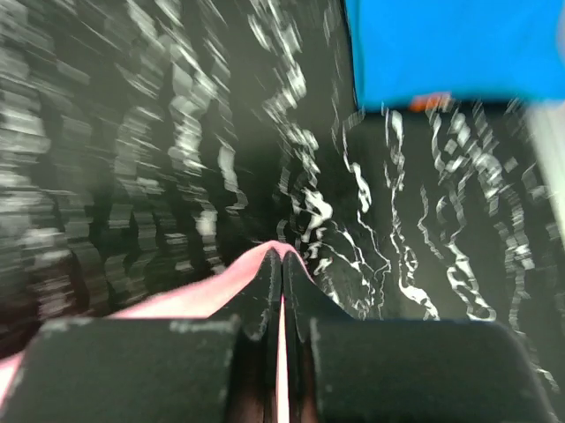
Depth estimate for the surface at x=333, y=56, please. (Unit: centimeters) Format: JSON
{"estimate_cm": 39.9}

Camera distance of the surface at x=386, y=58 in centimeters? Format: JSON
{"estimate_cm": 36.0}

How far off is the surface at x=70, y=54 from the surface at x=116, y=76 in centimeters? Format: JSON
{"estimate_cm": 6.3}

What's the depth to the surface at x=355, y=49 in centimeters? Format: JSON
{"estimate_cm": 38.4}

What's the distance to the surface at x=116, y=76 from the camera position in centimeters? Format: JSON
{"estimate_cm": 40.2}

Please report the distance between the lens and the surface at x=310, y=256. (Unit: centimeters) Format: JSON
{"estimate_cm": 37.8}

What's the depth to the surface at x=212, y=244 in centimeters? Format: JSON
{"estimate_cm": 38.1}

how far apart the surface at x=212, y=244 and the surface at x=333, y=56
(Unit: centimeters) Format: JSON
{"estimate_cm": 25.6}

